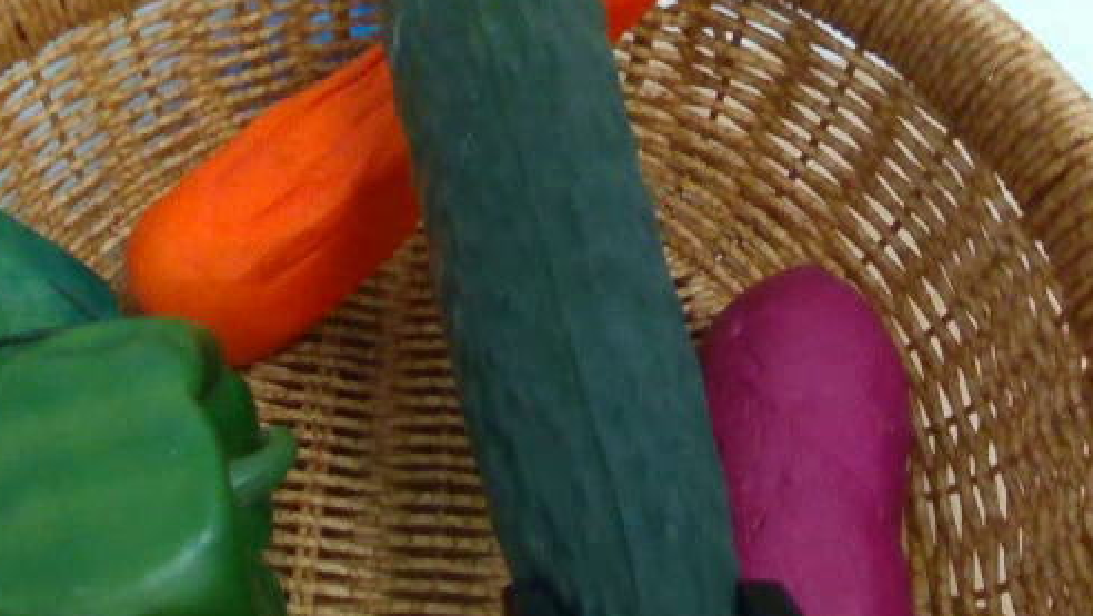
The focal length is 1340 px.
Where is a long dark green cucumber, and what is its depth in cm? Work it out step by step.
Location: (552, 352)
Endpoints: (468, 436), (703, 385)
Span in pixels = √((703 - 468)² + (436 - 385)²) = 240 px
Real span ≈ 3.5 cm
Distance = focal length × real span / span in pixels = 1340 × 3.5 / 240 = 19.5 cm
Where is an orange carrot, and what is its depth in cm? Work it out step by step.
Location: (285, 207)
Endpoints: (229, 141), (352, 287)
Span in pixels = √((352 - 229)² + (287 - 141)²) = 191 px
Real span ≈ 4.0 cm
Distance = focal length × real span / span in pixels = 1340 × 4.0 / 191 = 28.1 cm
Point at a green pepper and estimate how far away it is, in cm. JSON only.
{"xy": [32, 532], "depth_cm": 23.8}
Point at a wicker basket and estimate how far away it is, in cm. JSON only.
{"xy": [387, 577], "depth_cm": 29.0}
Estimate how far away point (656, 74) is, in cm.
31.9
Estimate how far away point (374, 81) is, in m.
0.285
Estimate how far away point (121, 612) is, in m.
0.234
